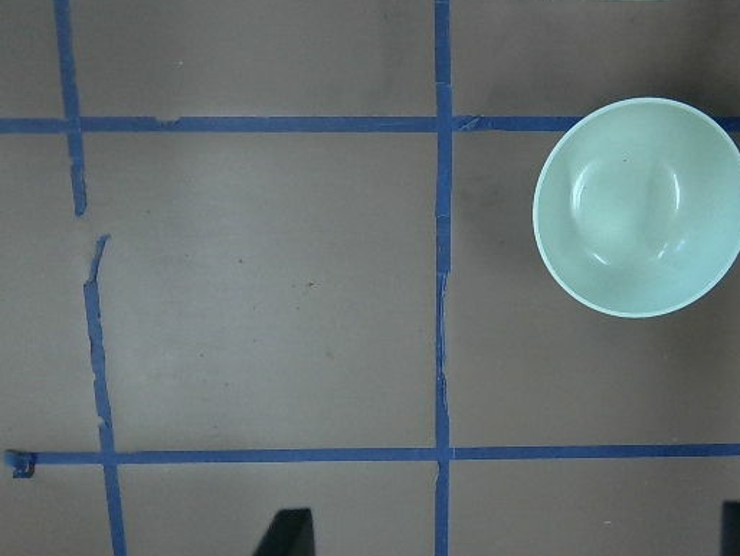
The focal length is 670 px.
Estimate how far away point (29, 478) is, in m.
0.498
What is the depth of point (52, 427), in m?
0.489
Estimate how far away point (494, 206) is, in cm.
46.6
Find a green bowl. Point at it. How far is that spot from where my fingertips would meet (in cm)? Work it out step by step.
Where the fingertips would meet: at (512, 519), depth ≈ 16.0 cm
Green bowl: at (641, 195), depth ≈ 46.2 cm
Ahead = object depth − fingertip depth = 46.2 − 16.0 = 30.2 cm
Right of the fingertips ≈ 11.1 cm
Down from the fingertips ≈ -11.5 cm
Distance = √(ahead² + right² + down²) = √(30.2² + 11.1² + (-11.5)²) = 34.2 cm
